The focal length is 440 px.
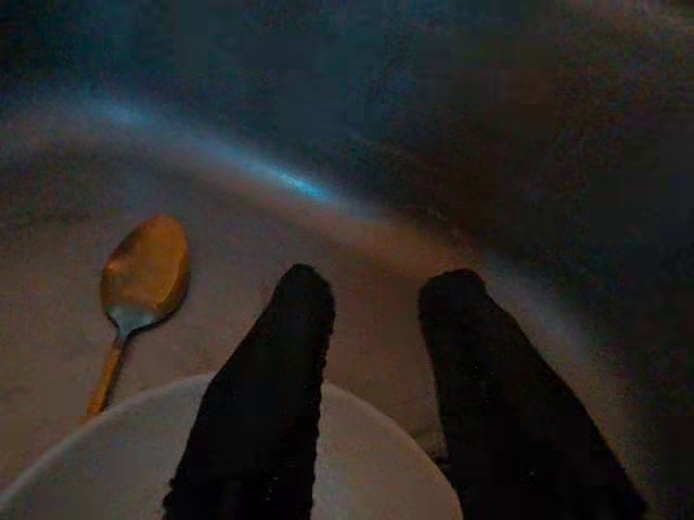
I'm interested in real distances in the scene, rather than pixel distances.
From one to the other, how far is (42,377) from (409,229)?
0.208 metres

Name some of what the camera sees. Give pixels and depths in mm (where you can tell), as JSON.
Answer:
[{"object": "white plate", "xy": [129, 465]}, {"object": "gold-coloured spoon", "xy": [140, 282], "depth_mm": 219}]

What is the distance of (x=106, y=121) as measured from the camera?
0.265 m

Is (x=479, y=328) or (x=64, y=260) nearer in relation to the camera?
(x=479, y=328)

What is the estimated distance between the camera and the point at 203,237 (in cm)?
25.5

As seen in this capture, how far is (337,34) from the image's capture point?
0.723 ft

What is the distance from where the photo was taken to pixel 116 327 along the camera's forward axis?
0.700 feet

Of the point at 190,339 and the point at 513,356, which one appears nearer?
the point at 513,356

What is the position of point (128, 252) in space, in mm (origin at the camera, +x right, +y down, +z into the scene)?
(-111, 0, 224)

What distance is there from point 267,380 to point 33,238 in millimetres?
225

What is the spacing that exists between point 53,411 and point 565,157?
0.270 metres

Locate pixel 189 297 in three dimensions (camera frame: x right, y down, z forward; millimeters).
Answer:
(-83, 24, 233)

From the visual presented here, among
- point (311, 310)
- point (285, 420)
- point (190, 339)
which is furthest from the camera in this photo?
point (190, 339)

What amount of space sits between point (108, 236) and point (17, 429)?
103 millimetres

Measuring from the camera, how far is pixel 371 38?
21.8 cm

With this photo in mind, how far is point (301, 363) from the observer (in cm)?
6.9

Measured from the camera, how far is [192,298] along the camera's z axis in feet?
0.764

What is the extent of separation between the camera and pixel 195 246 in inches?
9.88
